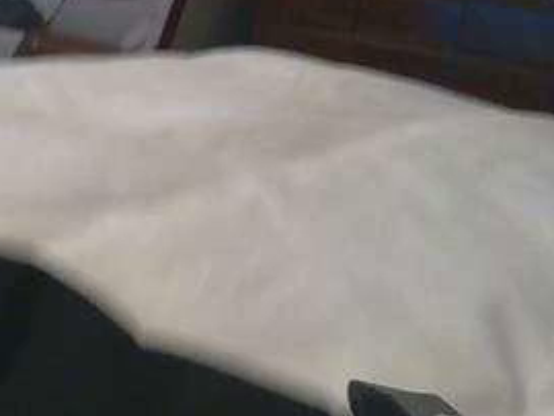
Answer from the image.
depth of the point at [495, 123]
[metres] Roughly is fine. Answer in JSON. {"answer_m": 1.09}
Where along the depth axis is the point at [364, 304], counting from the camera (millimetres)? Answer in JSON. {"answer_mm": 398}
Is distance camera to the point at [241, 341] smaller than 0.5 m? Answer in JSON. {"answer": true}
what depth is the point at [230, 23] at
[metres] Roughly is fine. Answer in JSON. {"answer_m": 3.17}
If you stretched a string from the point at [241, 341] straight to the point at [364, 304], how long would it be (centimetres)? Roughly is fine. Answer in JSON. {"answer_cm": 8}
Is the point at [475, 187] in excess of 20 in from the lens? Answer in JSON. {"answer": true}
